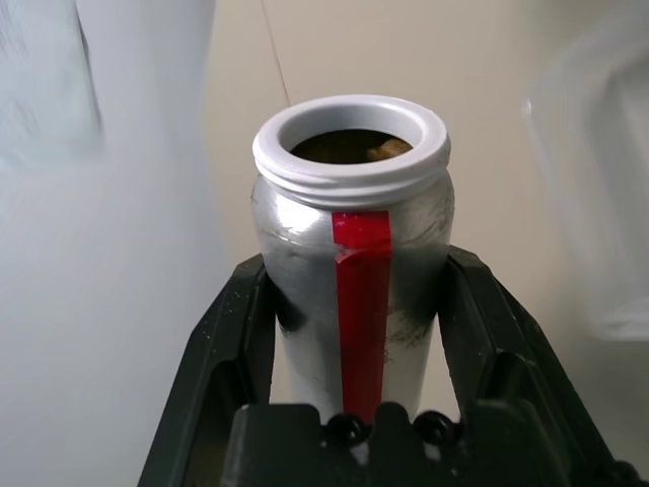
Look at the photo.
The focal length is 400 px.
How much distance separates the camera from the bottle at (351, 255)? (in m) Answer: 0.086 m
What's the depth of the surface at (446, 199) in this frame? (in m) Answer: 0.092 m
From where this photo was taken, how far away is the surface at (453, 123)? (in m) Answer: 0.247 m
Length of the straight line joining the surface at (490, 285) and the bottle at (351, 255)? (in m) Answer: 0.035 m
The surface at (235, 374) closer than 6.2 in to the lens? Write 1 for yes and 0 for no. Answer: 1
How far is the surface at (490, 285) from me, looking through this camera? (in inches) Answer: 3.7 in
